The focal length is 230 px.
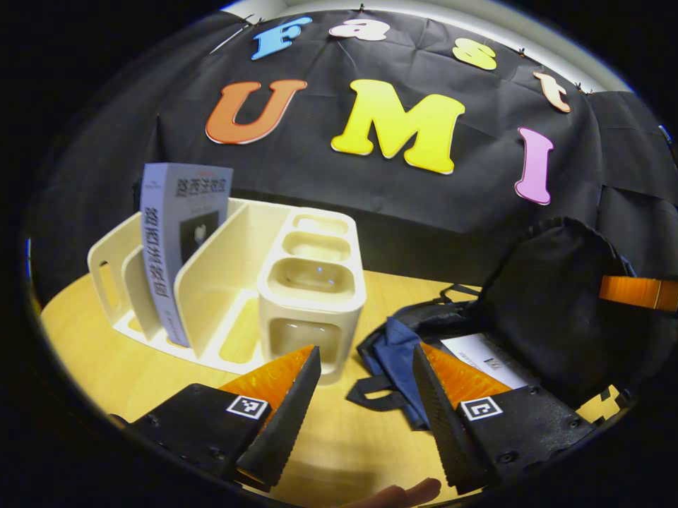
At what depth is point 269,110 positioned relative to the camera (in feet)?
1.703

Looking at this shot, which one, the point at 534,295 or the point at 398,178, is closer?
the point at 534,295

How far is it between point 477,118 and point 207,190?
28.45 inches

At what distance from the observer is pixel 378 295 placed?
0.521 metres

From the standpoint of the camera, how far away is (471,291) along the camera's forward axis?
606 millimetres

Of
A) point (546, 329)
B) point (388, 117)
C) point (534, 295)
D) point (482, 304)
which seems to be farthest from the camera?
point (388, 117)

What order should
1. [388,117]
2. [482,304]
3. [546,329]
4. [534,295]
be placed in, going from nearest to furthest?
[546,329] < [534,295] < [482,304] < [388,117]

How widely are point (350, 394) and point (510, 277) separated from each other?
0.309m

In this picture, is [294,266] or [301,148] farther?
[301,148]

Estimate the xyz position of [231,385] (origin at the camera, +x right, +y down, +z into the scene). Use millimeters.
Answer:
(-55, 70, 81)

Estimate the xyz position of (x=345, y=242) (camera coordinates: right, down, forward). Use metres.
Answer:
(0.009, -0.017, 0.294)

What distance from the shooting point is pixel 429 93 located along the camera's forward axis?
1.516 feet

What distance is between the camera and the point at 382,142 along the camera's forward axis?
1.749 feet

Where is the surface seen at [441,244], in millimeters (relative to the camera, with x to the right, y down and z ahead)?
(299, -33, 606)

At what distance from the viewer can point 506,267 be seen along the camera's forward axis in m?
0.300

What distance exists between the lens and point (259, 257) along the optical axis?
38.7 centimetres

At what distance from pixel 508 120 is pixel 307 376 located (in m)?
0.864

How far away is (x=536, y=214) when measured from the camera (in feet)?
1.648

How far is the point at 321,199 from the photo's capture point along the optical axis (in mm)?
587

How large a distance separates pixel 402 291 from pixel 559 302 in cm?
40.8

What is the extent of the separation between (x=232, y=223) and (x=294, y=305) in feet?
0.647

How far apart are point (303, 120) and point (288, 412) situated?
0.689 m
